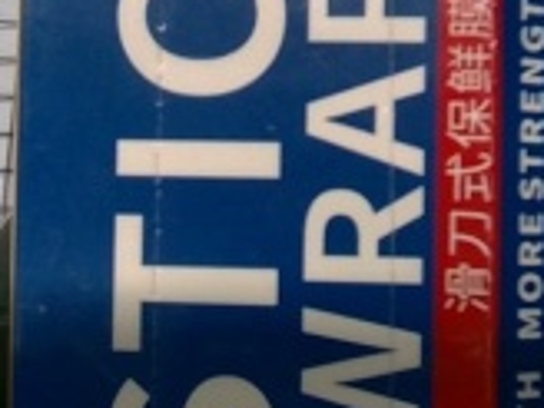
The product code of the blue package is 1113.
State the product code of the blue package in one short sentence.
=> The product code of the blue package is 1113.
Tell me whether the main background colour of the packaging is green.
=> No, the packaging is mainly blue.
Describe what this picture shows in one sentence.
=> A close-up of blue packaging turned sideways, with large white lettering and a red stripe carrying white Chinese characters.
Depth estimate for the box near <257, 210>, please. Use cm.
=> 6.6 cm.
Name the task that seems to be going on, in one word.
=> Inspecting
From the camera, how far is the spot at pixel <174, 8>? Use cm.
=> 6.5 cm.
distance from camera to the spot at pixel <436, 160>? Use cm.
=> 6.6 cm.
